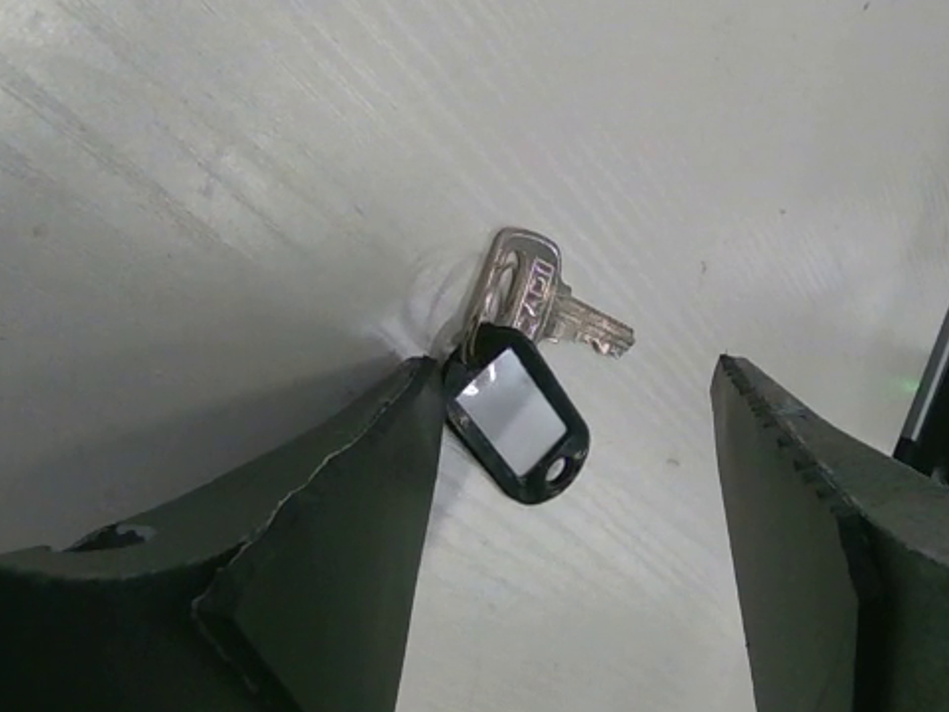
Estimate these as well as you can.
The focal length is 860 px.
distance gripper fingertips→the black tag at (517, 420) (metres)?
Looks like 0.025 m.
